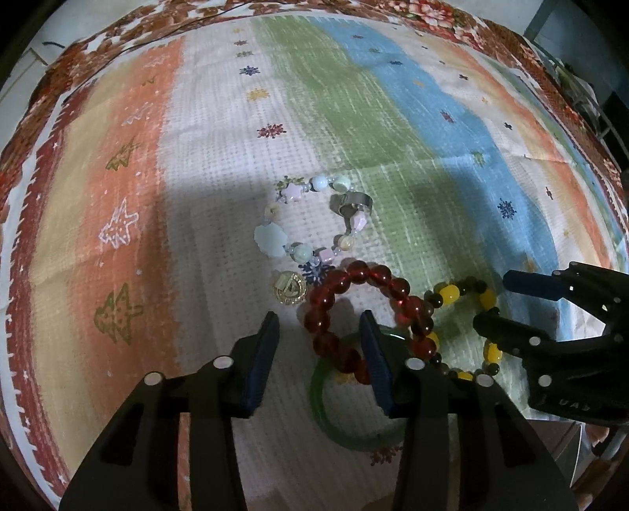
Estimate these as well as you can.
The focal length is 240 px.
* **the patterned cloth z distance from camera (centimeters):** 12
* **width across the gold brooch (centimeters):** 2
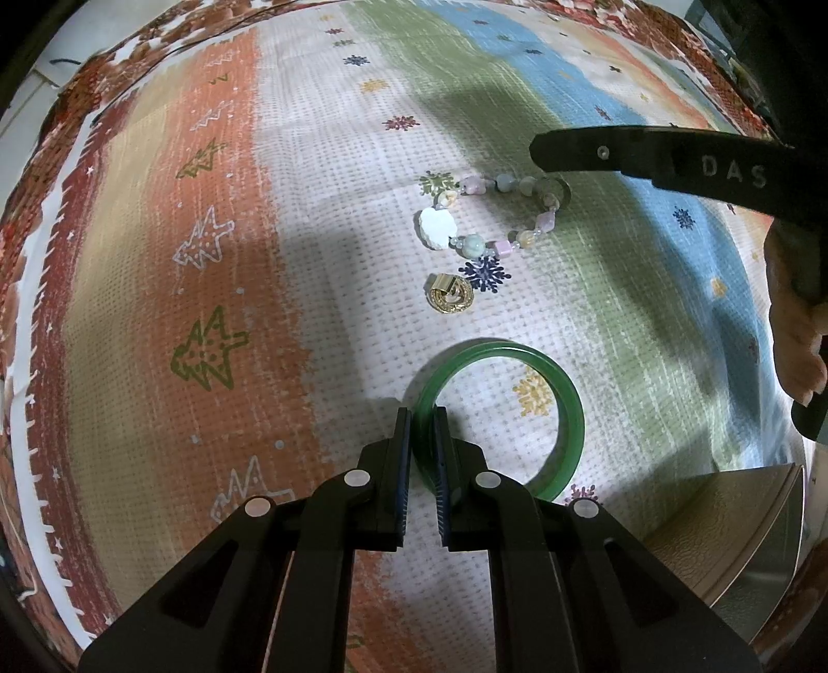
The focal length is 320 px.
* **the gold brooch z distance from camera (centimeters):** 14
